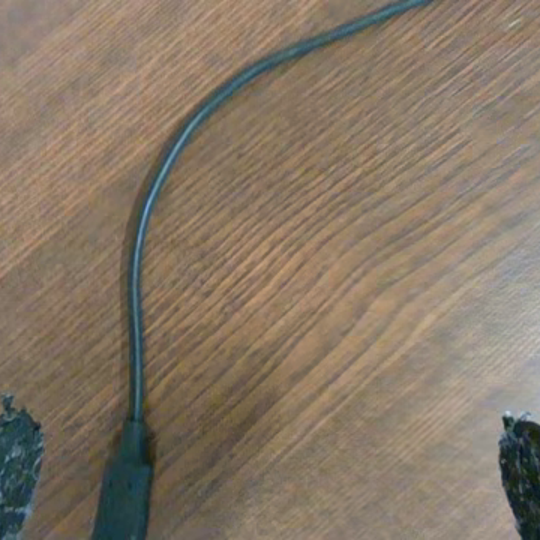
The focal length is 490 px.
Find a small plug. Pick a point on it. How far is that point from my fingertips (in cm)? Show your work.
Where the fingertips would meet: pixel (276, 443), depth ~ 9.5 cm
Small plug: pixel (125, 488), depth ~ 14.5 cm
Forward = object depth - fingertip depth = 14.5 - 9.5 = 5.0 cm
Right of the fingertips ~ -4.6 cm
Down from the fingertips ~ 3.1 cm
Distance = sqrt(forward**2 + right**2 + down**2) = sqrt(5.0**2 + (-4.6)**2 + 3.1**2) = 7.5 cm
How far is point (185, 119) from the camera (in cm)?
17.0
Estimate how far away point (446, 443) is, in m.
0.15
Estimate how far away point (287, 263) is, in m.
0.16
